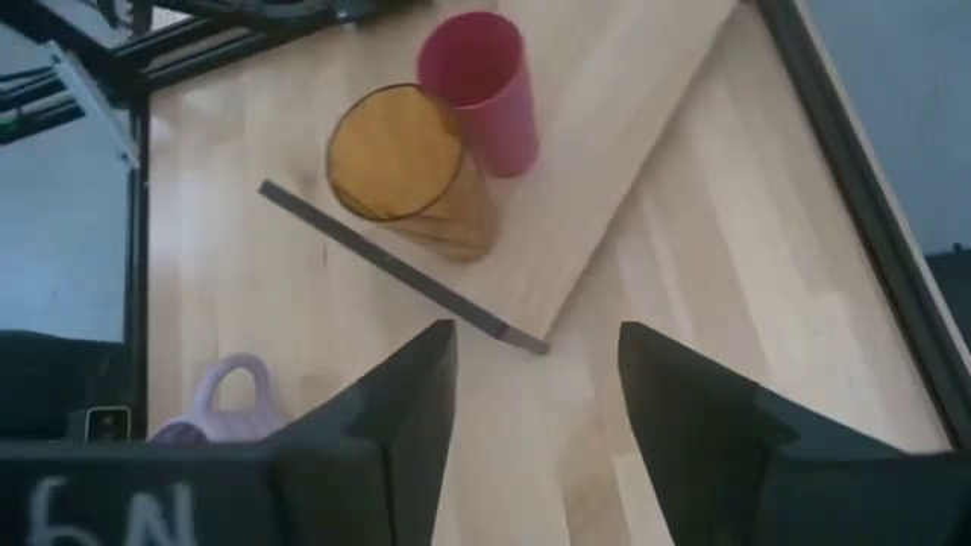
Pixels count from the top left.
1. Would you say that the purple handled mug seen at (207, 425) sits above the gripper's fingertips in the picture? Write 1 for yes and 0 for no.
0.
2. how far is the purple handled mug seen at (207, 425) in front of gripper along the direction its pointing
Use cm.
23.9 cm from the fingertips.
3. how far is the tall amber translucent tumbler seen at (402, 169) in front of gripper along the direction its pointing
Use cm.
26.1 cm from the fingertips.
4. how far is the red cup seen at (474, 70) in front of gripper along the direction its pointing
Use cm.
29.2 cm from the fingertips.
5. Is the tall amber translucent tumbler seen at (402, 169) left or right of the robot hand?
Looks like left.
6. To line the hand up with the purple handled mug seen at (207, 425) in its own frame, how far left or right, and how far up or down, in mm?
Move 239 mm left and 204 mm down.
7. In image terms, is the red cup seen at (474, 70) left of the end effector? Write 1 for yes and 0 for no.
1
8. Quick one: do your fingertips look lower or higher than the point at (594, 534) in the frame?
In the frame, the fingertips appear higher than the point at (594, 534).
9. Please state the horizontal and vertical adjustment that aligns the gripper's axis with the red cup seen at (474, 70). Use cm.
It's 1.8 cm left and 6.8 cm up in the gripper's frame.
